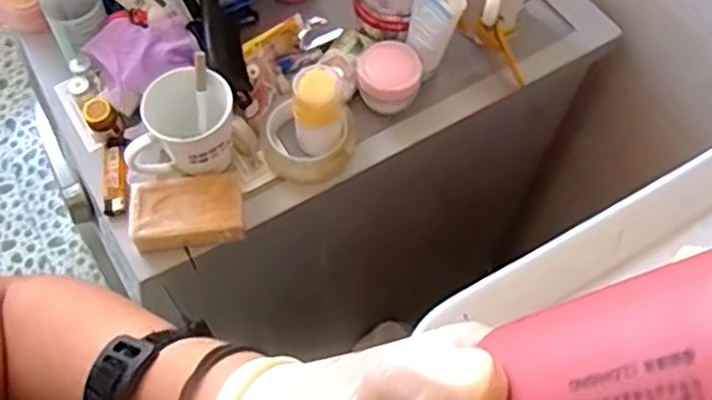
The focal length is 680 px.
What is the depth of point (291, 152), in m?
0.66
